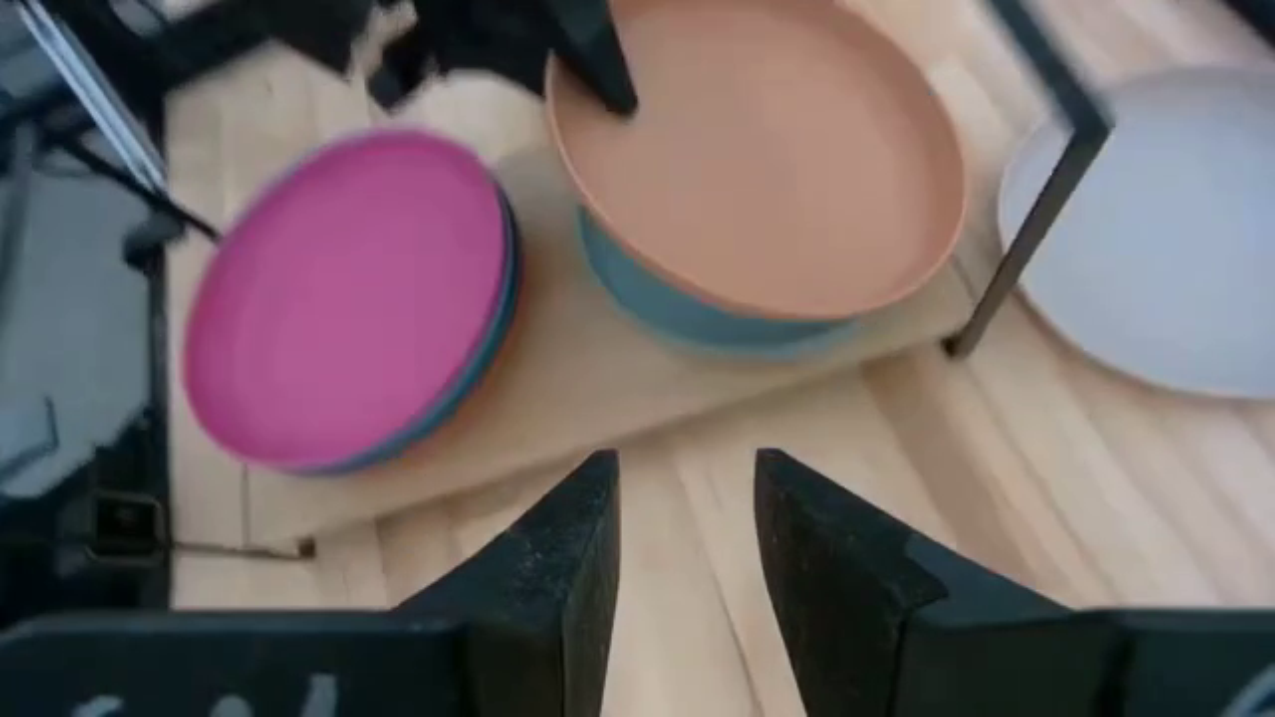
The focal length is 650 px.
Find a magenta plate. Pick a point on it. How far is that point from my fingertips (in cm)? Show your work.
Where the fingertips would meet: pixel (700, 471), depth ≈ 10.9 cm
Magenta plate: pixel (351, 299), depth ≈ 36.5 cm
Forward = object depth − fingertip depth = 36.5 − 10.9 = 25.6 cm
Right of the fingertips ≈ -17.3 cm
Down from the fingertips ≈ -5.4 cm
Total distance = √(forward² + right² + down²) = √(25.6² + (-17.3)² + (-5.4)²) = 31.4 cm
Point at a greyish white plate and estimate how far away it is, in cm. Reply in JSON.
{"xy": [1176, 238], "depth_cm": 33.1}
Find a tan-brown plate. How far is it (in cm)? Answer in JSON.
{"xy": [758, 162], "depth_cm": 30.1}
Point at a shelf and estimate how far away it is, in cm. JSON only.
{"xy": [596, 399], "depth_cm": 33.5}
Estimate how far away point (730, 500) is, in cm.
34.3
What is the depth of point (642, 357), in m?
0.337
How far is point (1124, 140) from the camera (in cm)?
35.6
